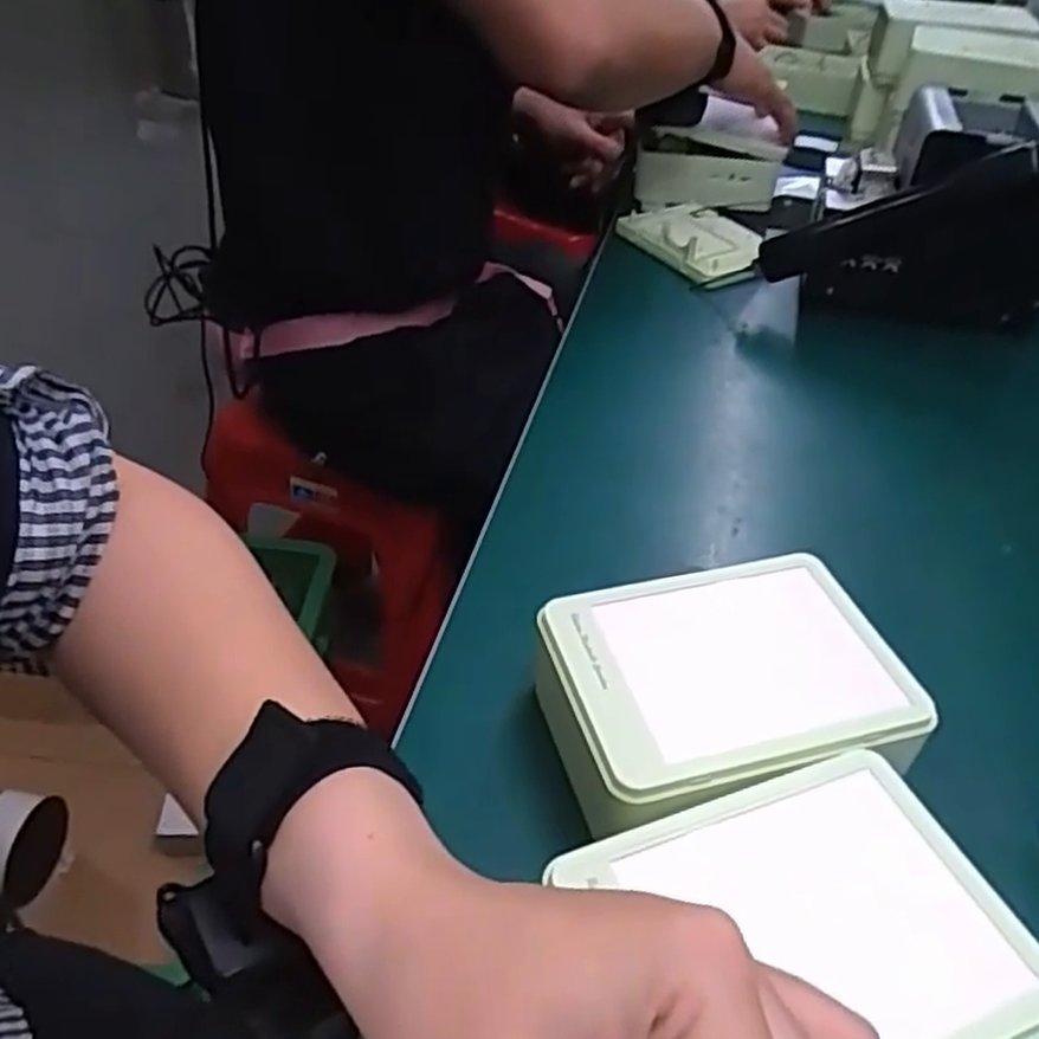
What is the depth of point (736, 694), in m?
0.357
